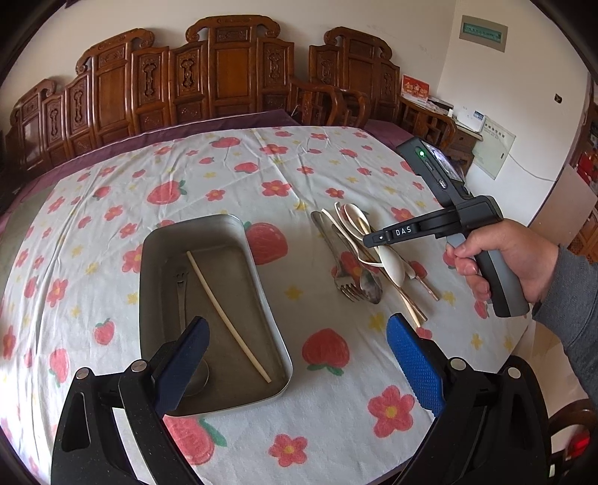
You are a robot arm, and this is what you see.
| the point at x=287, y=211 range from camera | 36.3 centimeters |
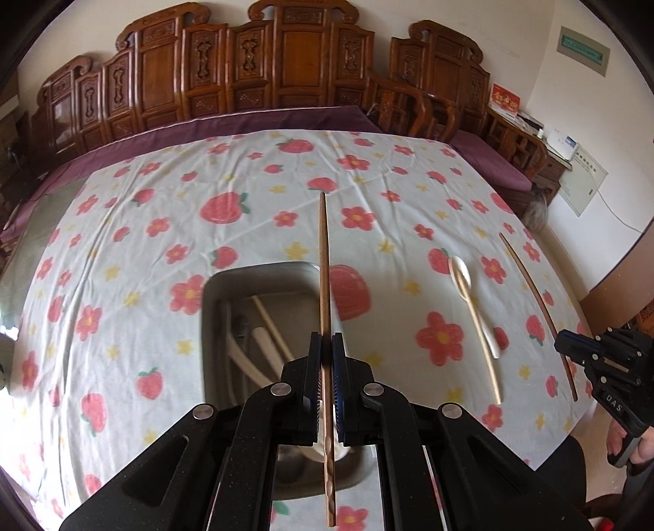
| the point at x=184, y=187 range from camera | 38.9 centimeters |
